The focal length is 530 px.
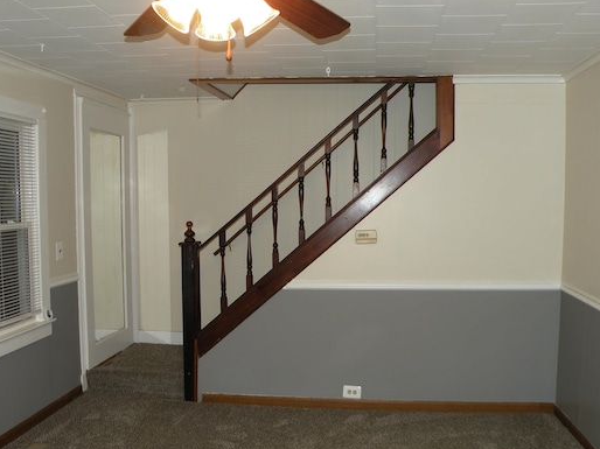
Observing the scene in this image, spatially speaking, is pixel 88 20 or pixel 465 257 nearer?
pixel 88 20

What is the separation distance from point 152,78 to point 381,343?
2.55 meters

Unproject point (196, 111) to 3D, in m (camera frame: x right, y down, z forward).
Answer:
(-0.92, -1.01, 4.79)

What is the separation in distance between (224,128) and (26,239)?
1.91m

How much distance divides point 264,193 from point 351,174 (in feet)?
2.64

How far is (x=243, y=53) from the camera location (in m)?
3.18

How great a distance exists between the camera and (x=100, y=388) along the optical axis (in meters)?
4.20

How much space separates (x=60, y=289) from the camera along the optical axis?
3.86 metres

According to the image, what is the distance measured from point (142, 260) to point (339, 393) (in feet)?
7.28

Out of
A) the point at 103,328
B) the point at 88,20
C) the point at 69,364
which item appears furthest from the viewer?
the point at 103,328

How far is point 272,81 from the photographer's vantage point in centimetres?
390

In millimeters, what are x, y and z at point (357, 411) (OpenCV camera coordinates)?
(425, 1374, 3869)

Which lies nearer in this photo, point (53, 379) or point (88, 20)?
point (88, 20)

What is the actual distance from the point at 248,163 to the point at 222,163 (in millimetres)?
234

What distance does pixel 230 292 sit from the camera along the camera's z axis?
475cm

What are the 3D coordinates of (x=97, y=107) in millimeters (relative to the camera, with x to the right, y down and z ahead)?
(-1622, -934, 4320)

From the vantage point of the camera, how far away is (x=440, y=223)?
3.84 metres

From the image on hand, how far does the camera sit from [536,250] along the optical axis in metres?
3.78

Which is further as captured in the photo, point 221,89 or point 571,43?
point 221,89

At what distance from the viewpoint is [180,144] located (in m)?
4.83

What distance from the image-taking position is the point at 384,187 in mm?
3823

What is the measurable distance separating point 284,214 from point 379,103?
1.23 metres

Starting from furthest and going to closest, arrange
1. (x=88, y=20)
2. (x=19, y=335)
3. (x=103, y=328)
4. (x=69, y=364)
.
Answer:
(x=103, y=328) > (x=69, y=364) > (x=19, y=335) > (x=88, y=20)
